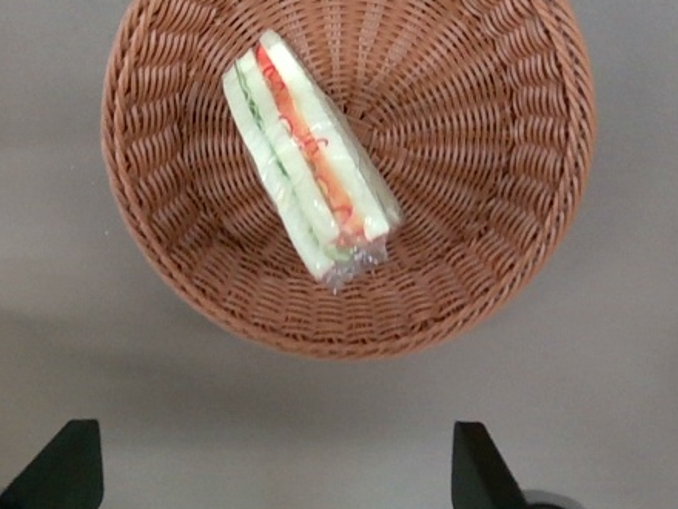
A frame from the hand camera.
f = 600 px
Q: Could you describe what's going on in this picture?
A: A sandwich in clear wrapping lies in a round, reddish-brown woven basket, seen from above. The basket rests on a plain grey surface. Two dark gripper fingers show at the bottom edge of the view.
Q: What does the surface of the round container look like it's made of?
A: Woven wicker, or something similar.
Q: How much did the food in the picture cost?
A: Can't tell from the photo.
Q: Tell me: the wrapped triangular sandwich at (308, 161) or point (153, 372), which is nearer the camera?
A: The wrapped triangular sandwich at (308, 161)
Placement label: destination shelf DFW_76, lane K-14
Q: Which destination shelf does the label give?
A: DFW_76
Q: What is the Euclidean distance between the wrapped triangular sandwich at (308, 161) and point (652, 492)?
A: 44.9 cm
